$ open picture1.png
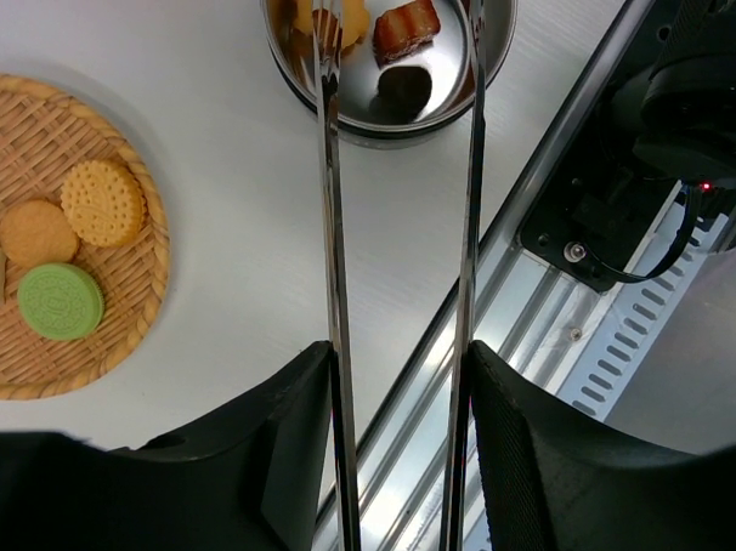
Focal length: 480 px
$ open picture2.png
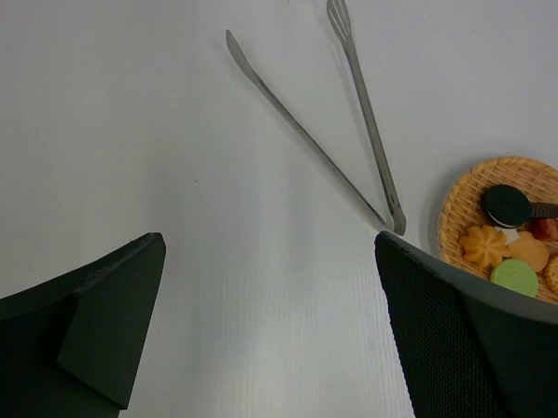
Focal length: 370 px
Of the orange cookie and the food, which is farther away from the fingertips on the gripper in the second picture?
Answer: orange cookie
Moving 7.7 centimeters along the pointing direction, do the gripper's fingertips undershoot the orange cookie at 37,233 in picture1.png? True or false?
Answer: True.
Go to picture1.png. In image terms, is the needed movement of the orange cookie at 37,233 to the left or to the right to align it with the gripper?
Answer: right
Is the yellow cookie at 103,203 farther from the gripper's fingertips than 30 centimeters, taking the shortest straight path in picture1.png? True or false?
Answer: False.
